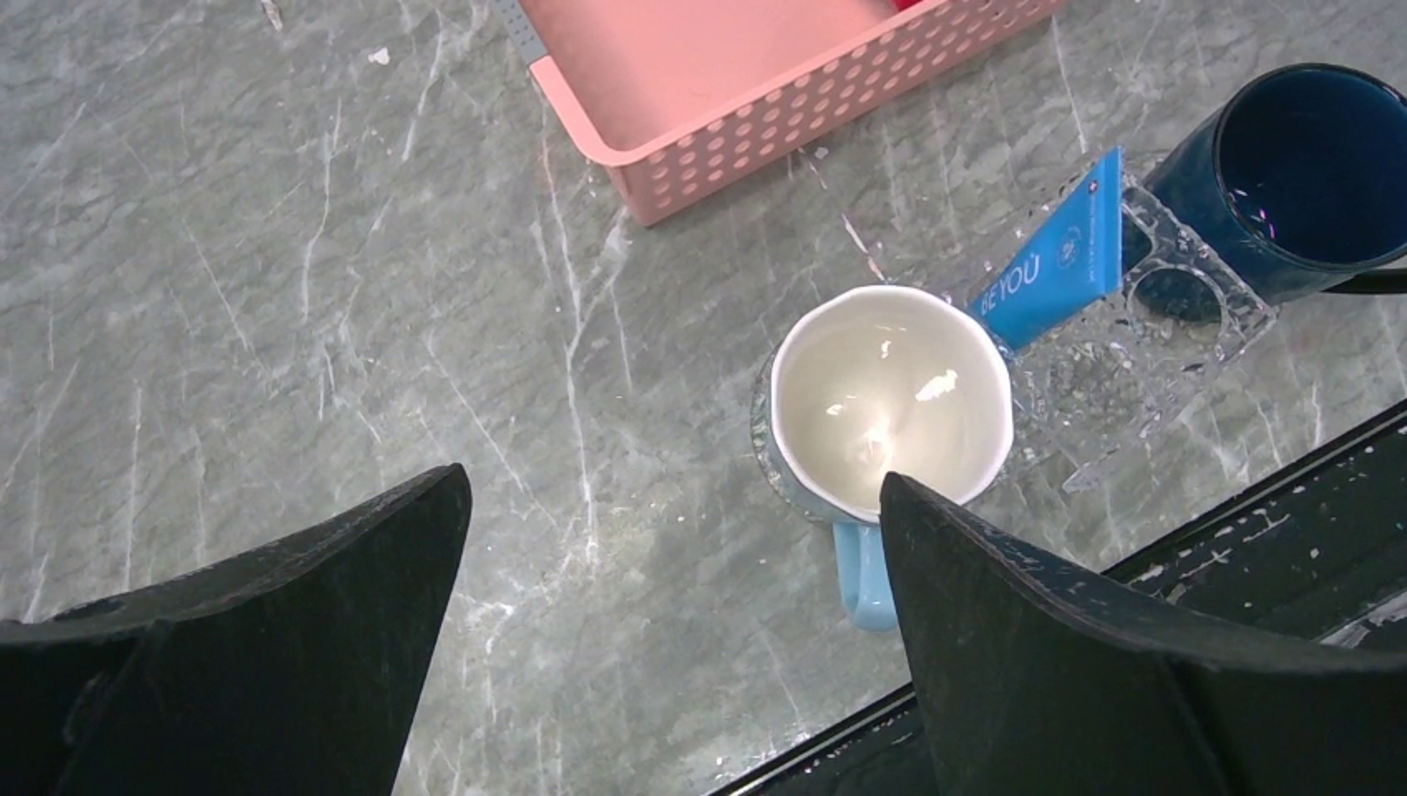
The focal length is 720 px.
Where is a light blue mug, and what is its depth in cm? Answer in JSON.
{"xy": [881, 397], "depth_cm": 30.3}
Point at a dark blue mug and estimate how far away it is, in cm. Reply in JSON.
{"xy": [1281, 178], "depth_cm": 33.5}
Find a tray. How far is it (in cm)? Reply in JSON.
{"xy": [696, 87], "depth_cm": 39.6}
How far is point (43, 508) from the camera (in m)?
0.366
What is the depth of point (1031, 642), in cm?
8.1
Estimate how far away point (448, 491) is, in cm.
13.8
